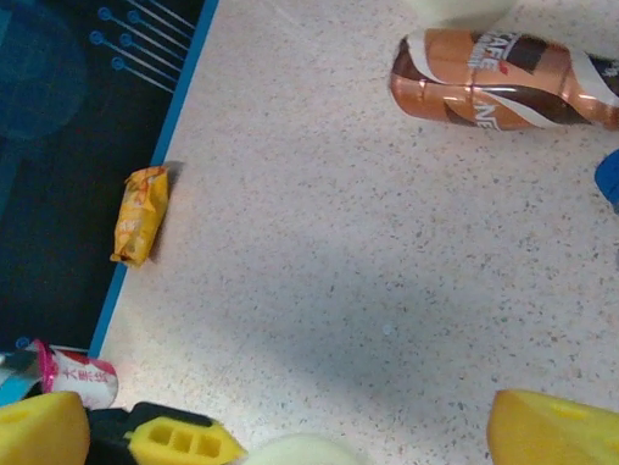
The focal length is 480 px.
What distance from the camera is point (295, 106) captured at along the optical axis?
493 mm

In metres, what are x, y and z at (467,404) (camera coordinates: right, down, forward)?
(0.094, 0.103, 0.288)

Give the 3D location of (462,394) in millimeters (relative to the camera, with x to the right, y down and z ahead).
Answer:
(92, 98, 292)

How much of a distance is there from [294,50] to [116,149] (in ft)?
1.093

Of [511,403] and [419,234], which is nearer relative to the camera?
[511,403]

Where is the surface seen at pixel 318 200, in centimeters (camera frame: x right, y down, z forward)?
(0.8, -2.8, 43.0)

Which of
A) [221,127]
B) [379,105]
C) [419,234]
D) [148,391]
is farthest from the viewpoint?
[221,127]

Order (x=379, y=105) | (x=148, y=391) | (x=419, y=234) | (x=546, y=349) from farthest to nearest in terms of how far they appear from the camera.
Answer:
(x=148, y=391) → (x=379, y=105) → (x=419, y=234) → (x=546, y=349)

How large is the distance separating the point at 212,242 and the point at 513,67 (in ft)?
1.174

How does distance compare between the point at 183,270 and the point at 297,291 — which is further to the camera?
the point at 183,270

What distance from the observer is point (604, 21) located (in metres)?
0.297

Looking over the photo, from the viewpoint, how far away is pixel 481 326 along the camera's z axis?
0.972ft

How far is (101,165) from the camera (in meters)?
0.688

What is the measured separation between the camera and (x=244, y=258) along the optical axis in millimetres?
482

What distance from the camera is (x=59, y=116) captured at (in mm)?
638

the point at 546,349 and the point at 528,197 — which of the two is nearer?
the point at 546,349

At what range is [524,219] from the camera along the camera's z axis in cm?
29.7

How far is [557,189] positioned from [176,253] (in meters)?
0.433

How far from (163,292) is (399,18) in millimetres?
397

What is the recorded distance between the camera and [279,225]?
1.505 feet

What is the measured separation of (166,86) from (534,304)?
0.638 m

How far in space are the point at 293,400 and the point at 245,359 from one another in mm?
74

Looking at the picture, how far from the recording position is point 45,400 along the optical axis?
8.1 cm
